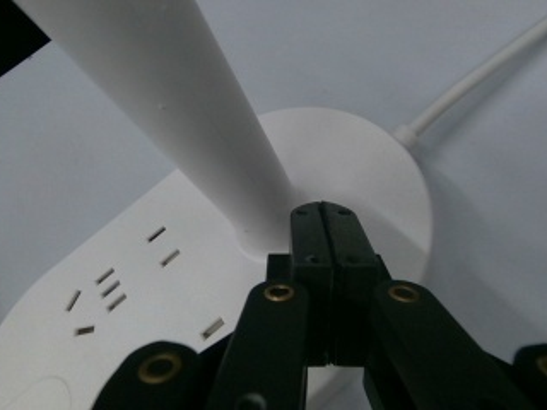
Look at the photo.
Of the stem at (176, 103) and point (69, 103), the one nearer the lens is the stem at (176, 103).
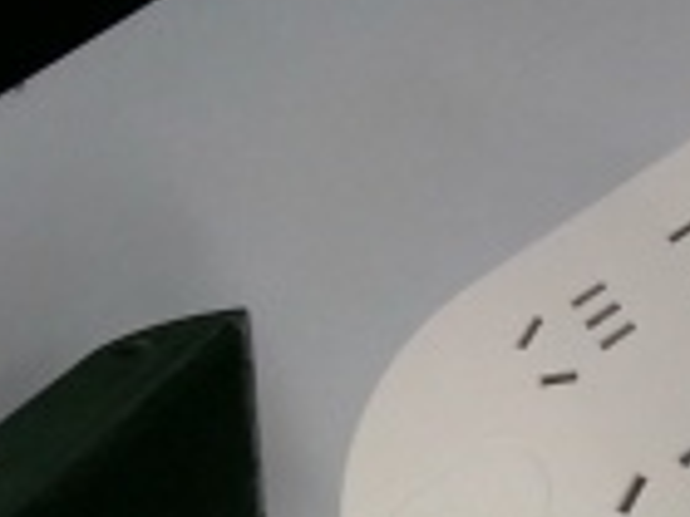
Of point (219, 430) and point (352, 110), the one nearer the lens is point (219, 430).
